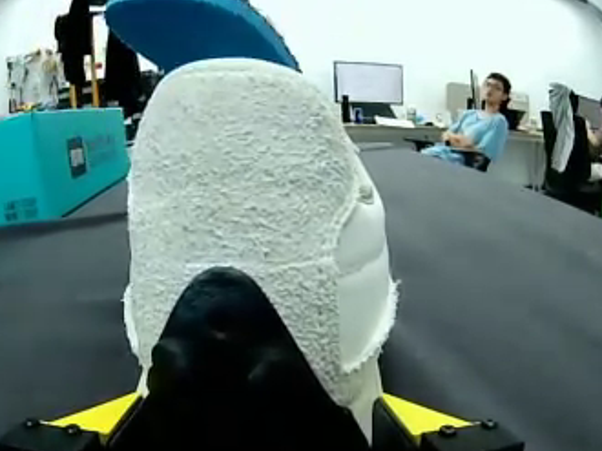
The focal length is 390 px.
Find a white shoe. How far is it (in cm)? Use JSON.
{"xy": [249, 179], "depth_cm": 7.8}
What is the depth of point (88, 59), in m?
2.035
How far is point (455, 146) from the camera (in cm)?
212.3
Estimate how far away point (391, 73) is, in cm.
288.4
